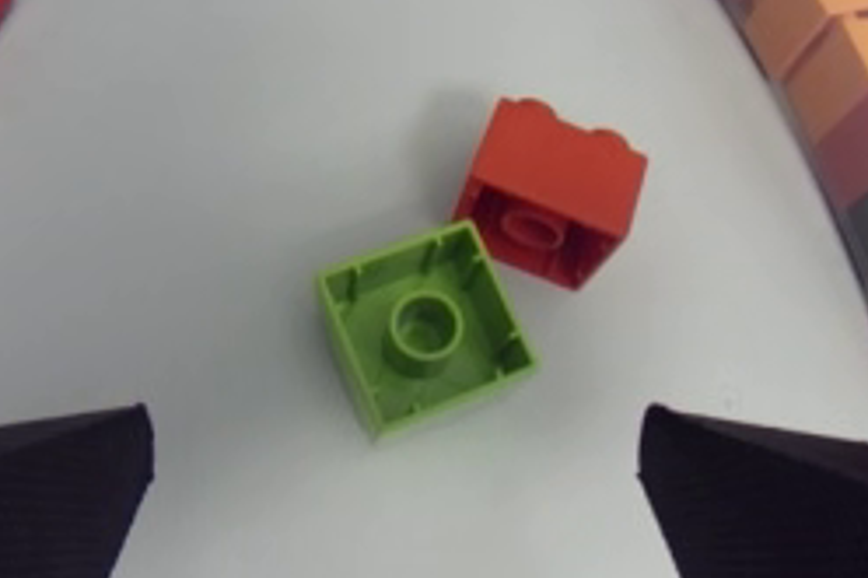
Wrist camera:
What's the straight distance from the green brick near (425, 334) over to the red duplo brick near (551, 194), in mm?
It comes to 35 mm.
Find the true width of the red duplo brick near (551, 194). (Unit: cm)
Approximately 3.1 cm.
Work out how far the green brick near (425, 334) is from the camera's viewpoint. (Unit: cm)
15.0 cm, roughly.
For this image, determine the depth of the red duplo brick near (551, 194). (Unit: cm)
Looks like 14.4 cm.
